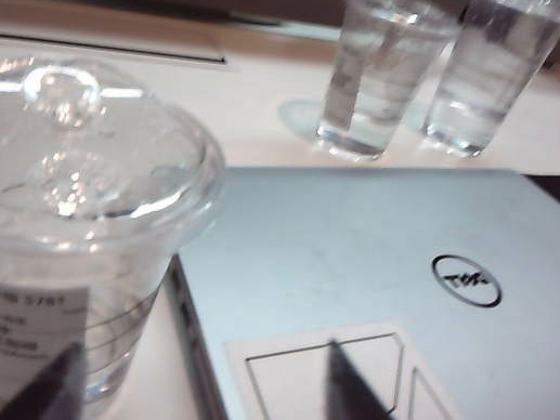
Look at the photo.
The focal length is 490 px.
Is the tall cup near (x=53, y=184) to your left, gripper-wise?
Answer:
yep
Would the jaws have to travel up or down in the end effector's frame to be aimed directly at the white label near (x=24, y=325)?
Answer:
down
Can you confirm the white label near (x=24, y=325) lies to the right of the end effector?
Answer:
nope
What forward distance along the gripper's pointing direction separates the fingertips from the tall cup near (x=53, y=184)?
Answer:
0.045 m
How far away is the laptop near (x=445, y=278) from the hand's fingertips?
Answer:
0.231 m
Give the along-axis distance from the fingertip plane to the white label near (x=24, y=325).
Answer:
0.030 m
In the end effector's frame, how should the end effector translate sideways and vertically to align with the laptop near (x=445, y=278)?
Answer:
0.121 m right, 0.121 m down
